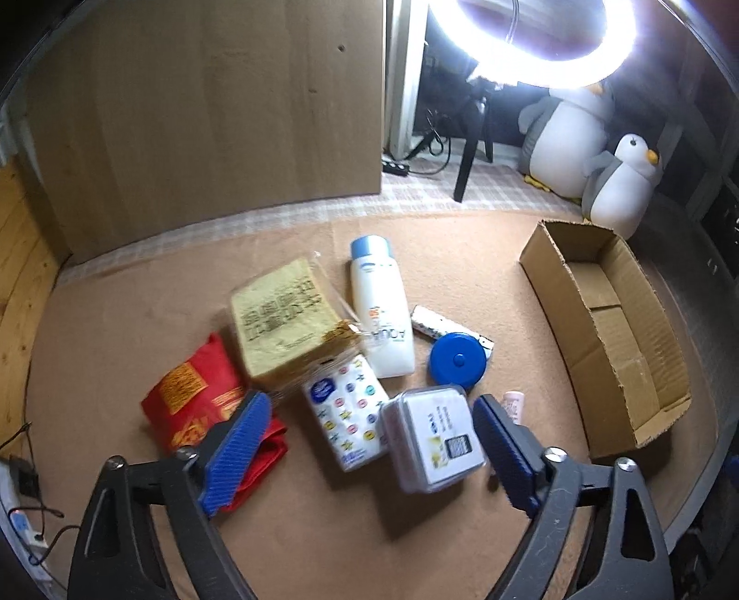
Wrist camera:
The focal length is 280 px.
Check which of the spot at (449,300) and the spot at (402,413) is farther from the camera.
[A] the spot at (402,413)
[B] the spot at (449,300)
B
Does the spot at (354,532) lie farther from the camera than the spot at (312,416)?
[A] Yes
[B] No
B
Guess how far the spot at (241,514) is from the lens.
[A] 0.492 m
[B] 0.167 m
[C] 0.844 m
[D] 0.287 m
B
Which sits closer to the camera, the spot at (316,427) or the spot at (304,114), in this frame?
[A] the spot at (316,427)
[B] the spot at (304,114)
A
